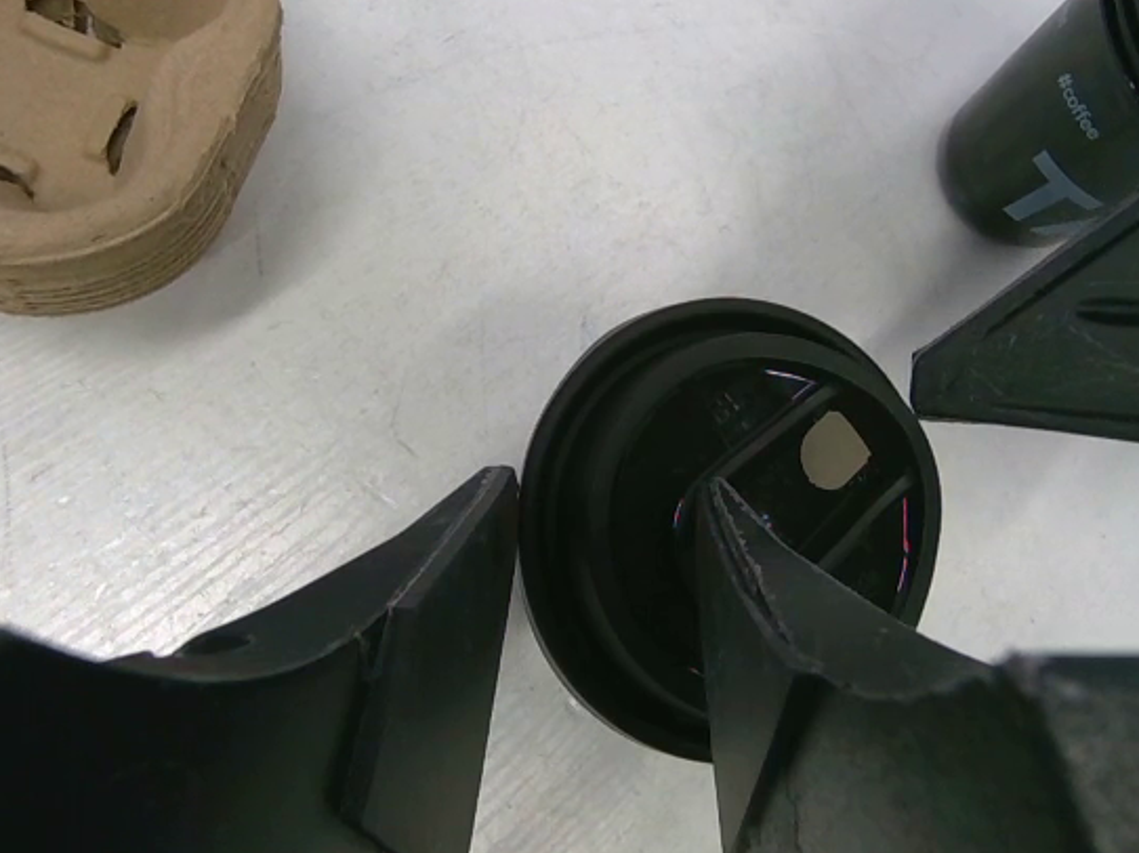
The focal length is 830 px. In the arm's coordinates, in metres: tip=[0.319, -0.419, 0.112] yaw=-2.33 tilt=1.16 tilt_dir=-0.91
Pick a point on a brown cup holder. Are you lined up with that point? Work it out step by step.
Brown cup holder: pixel (118, 1)
Where the gripper would land if it went straight down: (602, 493)
Offset right in the image ~ -0.108 m
Offset up in the image ~ 0.121 m
Image right, in the arm's axes = (cos(yaw), sin(yaw)) = (cos(-2.33), sin(-2.33)) = (-0.688, -0.725)
Image up, in the arm's axes = (-sin(yaw), cos(yaw)) = (0.725, -0.688)
Move = offset right * image right + offset up * image up = -0.108 * (-0.688, -0.725) + 0.121 * (0.725, -0.688) = (0.162, -0.005) m
Target = tip + move = (0.319, -0.419) + (0.162, -0.005) = (0.481, -0.424) m
Length of the move = sqrt(0.162**2 + (-0.005)**2) = 0.162 m
Lined up (within 0.02 m)? 0.162 >= 0.02, so no
